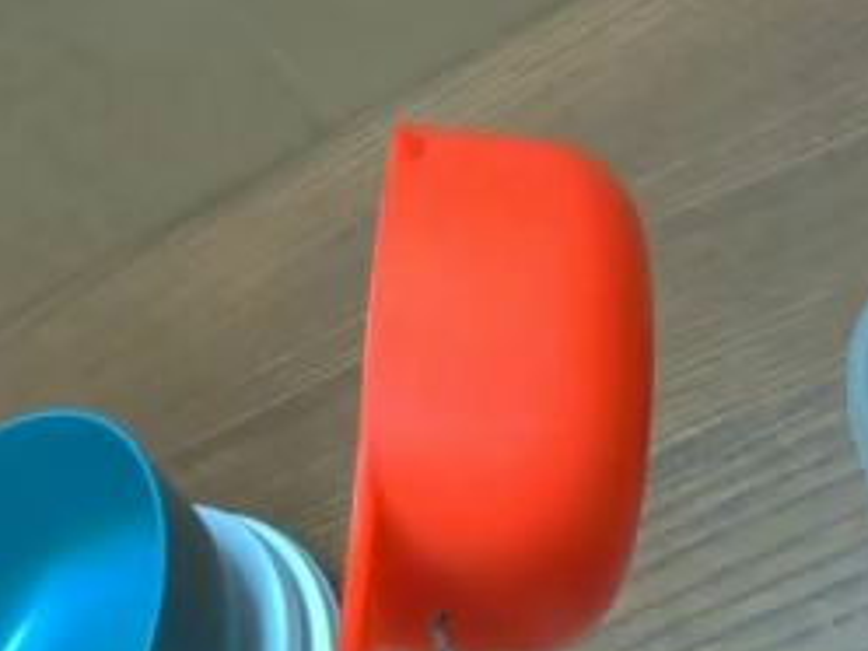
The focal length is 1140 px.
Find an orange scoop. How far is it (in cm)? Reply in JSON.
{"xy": [505, 365], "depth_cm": 9.2}
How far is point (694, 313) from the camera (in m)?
0.399
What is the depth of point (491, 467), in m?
0.090
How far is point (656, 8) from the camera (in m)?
0.499
